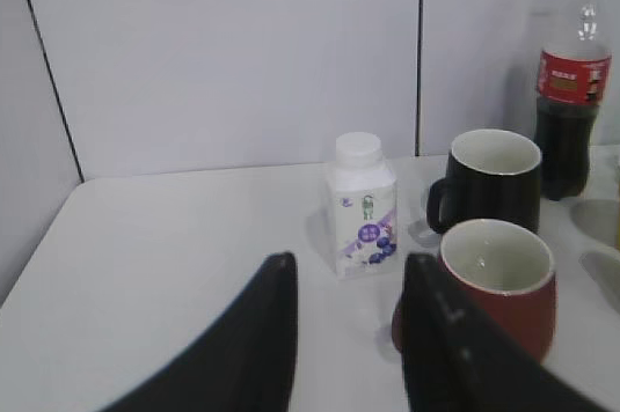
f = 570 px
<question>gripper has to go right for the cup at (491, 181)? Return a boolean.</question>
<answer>True</answer>
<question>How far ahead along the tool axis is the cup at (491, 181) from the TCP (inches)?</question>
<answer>13.6 in.</answer>
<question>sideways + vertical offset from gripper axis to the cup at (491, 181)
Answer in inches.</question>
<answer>5.1 in right, 5.3 in down.</answer>
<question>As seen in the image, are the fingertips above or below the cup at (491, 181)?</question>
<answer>Below.</answer>
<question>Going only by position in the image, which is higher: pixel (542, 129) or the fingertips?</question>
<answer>Pixel (542, 129).</answer>
